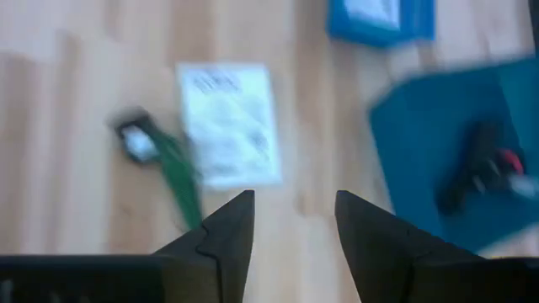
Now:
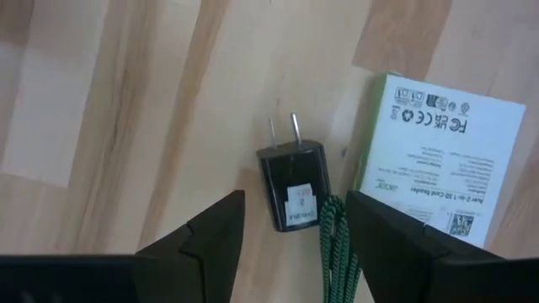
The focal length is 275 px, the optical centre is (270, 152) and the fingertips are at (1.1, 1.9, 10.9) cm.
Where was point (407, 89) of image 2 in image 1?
[199, 78]
